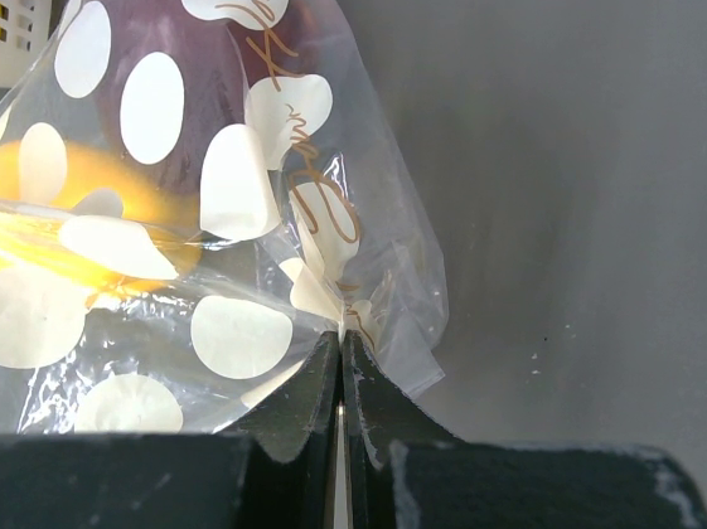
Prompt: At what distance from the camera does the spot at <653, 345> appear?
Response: Around 15.0 cm

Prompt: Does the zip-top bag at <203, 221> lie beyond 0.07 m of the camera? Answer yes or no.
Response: Yes

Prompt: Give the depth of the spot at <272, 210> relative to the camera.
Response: Around 13.7 cm

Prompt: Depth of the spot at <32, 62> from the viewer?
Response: Around 26.3 cm

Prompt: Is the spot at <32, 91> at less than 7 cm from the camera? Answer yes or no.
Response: No

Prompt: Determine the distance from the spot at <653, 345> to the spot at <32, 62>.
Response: Around 31.7 cm

